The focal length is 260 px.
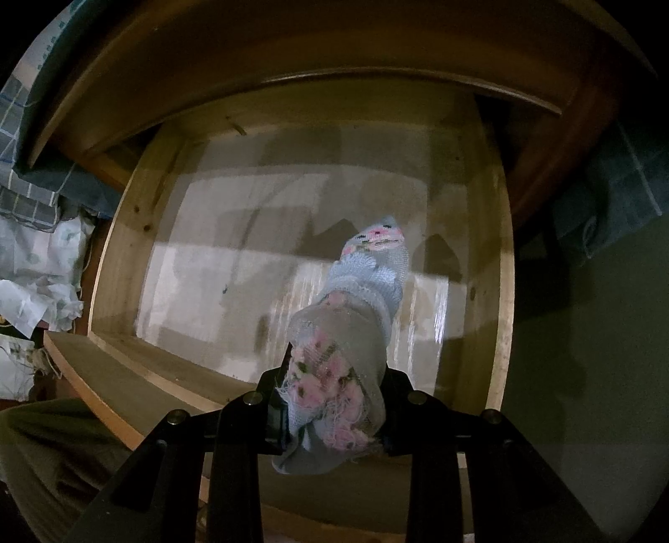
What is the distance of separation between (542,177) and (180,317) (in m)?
0.34

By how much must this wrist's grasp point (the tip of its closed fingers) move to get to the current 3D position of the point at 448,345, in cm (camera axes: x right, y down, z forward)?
(8.9, 1.2, 5.5)

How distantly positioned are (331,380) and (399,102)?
0.25 metres

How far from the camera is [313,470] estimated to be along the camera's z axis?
7.1 cm

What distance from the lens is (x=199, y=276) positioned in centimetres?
24.0

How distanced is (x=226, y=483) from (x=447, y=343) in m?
0.18

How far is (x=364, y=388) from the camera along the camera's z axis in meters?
0.07

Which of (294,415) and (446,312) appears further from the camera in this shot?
(446,312)

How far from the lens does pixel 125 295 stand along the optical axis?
22.9 cm

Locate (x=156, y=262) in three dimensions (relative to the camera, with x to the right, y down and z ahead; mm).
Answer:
(-214, -25, 258)

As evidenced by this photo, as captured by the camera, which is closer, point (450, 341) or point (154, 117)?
point (154, 117)

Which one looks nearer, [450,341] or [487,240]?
[487,240]

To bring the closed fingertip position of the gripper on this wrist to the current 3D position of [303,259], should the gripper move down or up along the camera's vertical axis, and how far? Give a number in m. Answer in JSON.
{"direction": "up", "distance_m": 0.057}

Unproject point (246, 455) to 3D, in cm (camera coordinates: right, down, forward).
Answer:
(-2.2, 4.3, 5.1)

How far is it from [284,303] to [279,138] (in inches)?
7.47

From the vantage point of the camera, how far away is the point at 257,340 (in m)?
0.21

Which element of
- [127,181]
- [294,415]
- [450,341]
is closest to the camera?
[294,415]

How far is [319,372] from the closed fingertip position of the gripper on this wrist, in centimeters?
5.6

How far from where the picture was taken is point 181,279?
24.5 cm

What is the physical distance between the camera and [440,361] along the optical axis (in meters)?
0.18

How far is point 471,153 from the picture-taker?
183 millimetres

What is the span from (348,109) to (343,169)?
71 mm

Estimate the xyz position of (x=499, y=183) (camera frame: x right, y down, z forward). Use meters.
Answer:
(0.109, -0.066, 0.135)

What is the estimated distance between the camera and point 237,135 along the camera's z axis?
0.899 feet

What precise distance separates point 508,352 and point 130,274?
0.36 m

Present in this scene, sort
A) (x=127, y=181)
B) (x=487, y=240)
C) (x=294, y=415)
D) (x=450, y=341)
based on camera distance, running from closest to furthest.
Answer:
(x=294, y=415), (x=487, y=240), (x=450, y=341), (x=127, y=181)

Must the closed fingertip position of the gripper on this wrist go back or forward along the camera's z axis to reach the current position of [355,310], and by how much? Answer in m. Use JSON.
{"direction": "back", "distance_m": 0.035}
